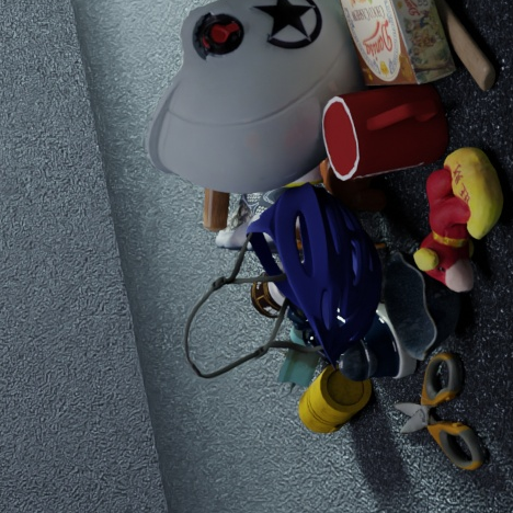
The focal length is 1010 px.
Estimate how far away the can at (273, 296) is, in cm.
145.2
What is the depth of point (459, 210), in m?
0.898
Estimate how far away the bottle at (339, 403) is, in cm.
136.1
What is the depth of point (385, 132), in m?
0.933
